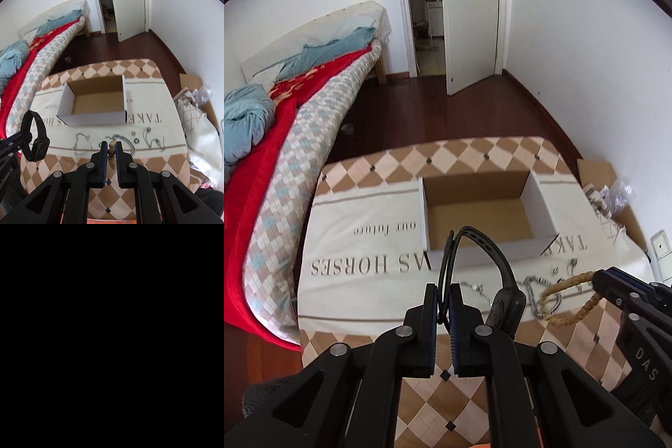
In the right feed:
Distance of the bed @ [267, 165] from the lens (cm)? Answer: 39.0 centimetres
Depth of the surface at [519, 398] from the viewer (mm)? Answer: 44 millimetres
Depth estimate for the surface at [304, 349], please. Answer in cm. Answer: 23.2 centimetres
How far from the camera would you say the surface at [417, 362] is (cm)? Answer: 6.5 centimetres
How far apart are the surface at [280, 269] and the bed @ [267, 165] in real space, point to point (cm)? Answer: 28.9 centimetres
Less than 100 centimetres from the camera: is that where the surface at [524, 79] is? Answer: Nope
